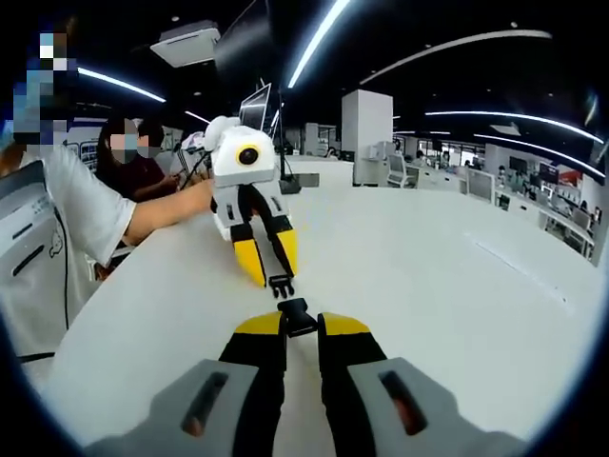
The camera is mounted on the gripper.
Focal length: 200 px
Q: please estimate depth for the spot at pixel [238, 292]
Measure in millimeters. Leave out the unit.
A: 175
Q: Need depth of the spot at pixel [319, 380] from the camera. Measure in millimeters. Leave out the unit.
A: 96
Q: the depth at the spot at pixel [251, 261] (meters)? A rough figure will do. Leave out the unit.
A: 0.18
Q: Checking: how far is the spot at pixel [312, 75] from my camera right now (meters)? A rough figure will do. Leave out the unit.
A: 3.67
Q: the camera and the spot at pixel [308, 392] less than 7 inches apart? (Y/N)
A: Y
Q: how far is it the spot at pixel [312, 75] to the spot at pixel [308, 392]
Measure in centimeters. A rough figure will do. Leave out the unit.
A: 510
